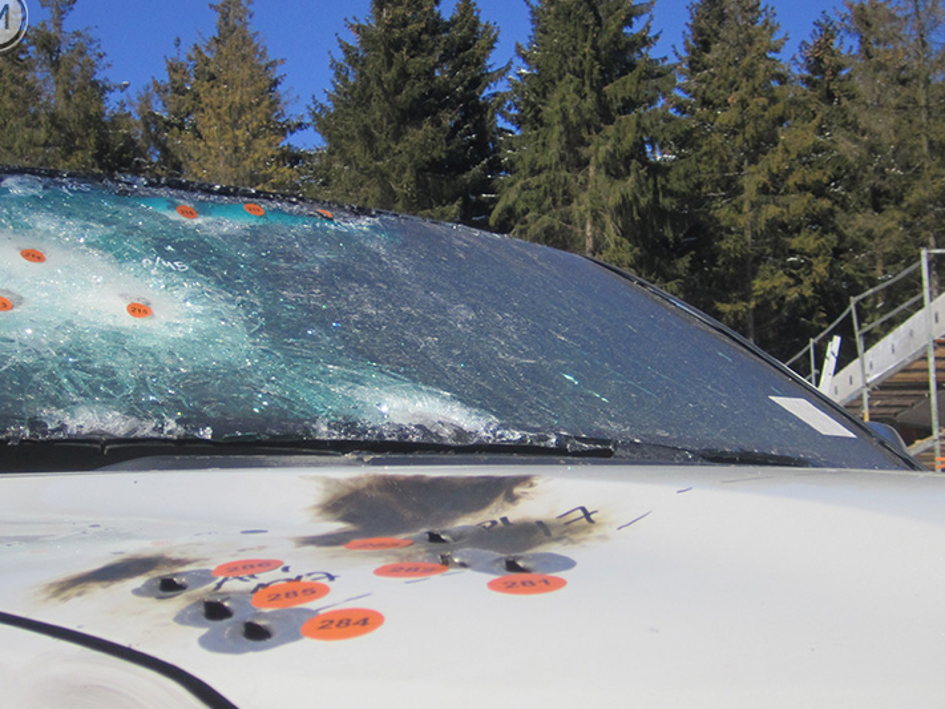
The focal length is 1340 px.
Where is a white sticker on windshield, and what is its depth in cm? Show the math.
Position in the image: (814, 417)
Edges: (772, 397), (855, 438)
Apparent size = √((855 − 772)² + (438 − 397)²) = 93 px
Real size ≈ 9.2 cm
Distance from the camera = focal length × real size ÷ apparent size = 1340 × 9.2 ÷ 93 = 132.6 cm
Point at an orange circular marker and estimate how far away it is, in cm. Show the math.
Position in the image: (342, 624)
Edges: (302, 629), (383, 619)
Apparent size = √((383 − 302)² + (629 − 619)²) = 82 px
Real size ≈ 4.6 cm
Distance from the camera = focal length × real size ÷ apparent size = 1340 × 4.6 ÷ 82 = 75.2 cm
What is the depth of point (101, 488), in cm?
102.3
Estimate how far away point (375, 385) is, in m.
1.21
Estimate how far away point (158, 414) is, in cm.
114.6
